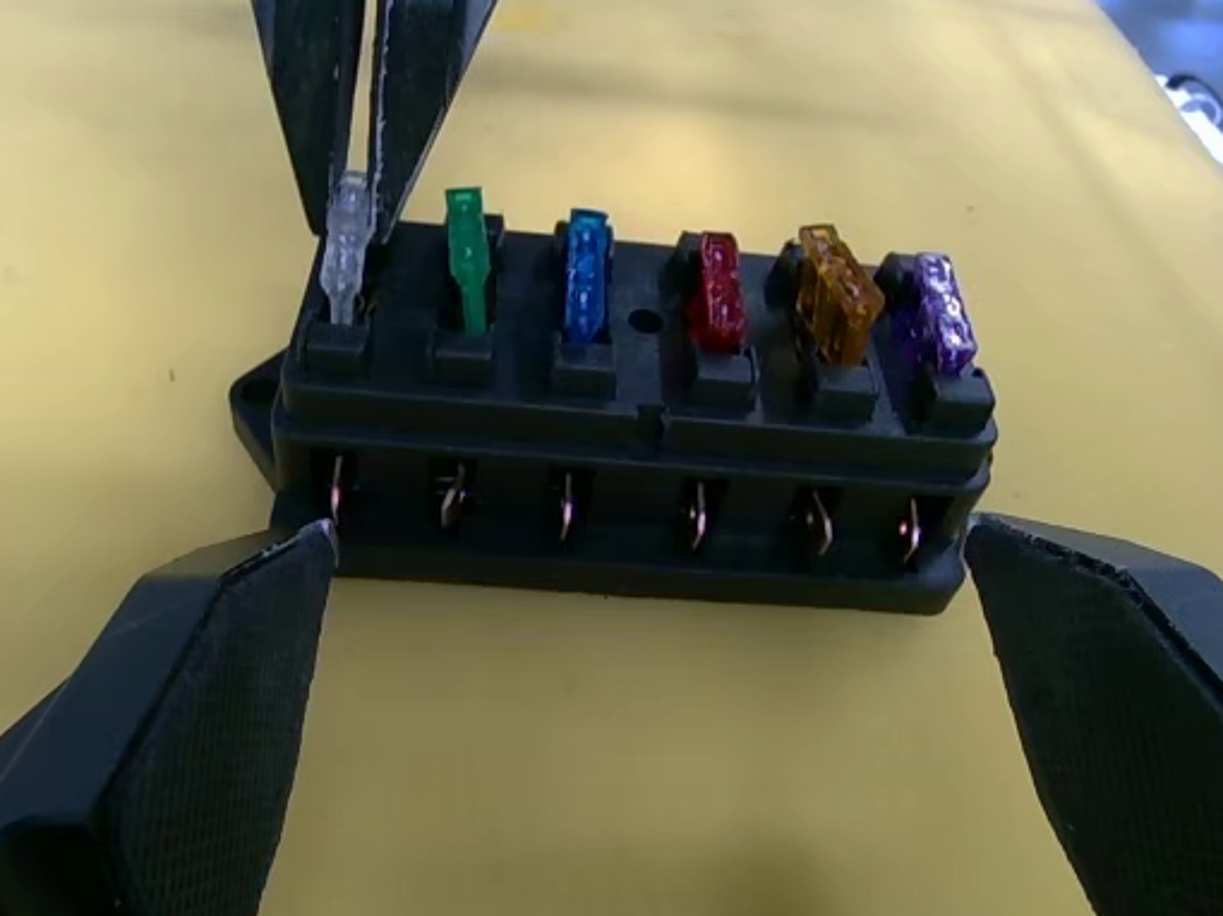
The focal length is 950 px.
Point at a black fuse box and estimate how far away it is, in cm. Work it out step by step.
Pixel: (624, 463)
Opposite edges: (239, 382), (995, 437)
Size in the image = sqrt((995 - 239)**2 + (437 - 382)**2) = 758 px
Physical size ~ 10.4 cm
Distance = focal length * physical size / size in the image = 950 * 10.4 / 758 = 13.0 cm
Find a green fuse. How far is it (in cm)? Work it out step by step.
Pixel: (466, 205)
Opposite edges: (463, 187), (474, 331)
Size in the image = sqrt((474 - 463)**2 + (331 - 187)**2) = 144 px
Physical size ~ 1.8 cm
Distance = focal length * physical size / size in the image = 950 * 1.8 / 144 = 11.9 cm
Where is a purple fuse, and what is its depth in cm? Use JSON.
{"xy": [946, 327], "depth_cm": 12.4}
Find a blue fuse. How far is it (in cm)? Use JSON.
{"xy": [588, 264], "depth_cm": 12.3}
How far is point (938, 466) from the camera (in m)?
0.123
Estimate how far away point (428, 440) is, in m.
0.118
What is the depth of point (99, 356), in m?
0.146
